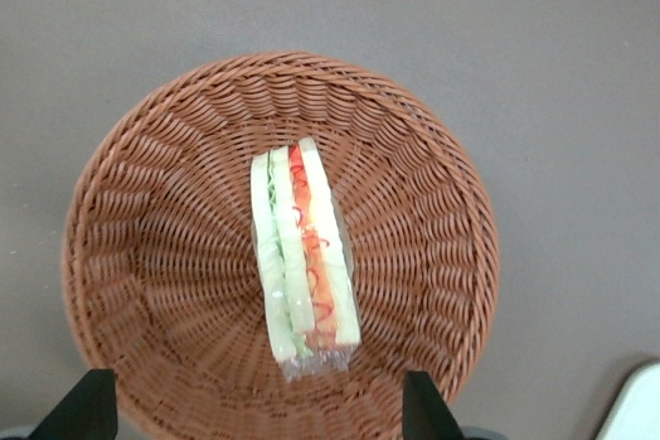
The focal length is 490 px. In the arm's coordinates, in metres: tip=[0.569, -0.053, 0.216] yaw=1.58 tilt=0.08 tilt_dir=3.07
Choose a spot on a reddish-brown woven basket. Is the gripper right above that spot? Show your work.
Reddish-brown woven basket: pixel (163, 288)
Where the gripper would land: (274, 306)
Offset right in the image ≈ -0.089 m
Offset up in the image ≈ -0.014 m, after correcting for the viewing angle (in raw pixels, the point is above the landing spot)
Image right, in the arm's axes = (cos(yaw), sin(yaw)) = (cos(1.58), sin(1.58)) = (-0.009, 1.000)
Image up, in the arm's axes = (-sin(yaw), cos(yaw)) = (-1.000, -0.009)
Move = offset right × image right + offset up × image up = -0.089 × (-0.009, 1.000) + (-0.014) × (-1.000, -0.009) = (0.015, -0.089) m
Target = tip + move = (0.569, -0.053) + (0.015, -0.089) = (0.584, -0.142) m
Length of the move = √(0.015² + (-0.089)²) = 0.090 m
Lined up (within 0.02 m)? 0.090 ≥ 0.02, so no
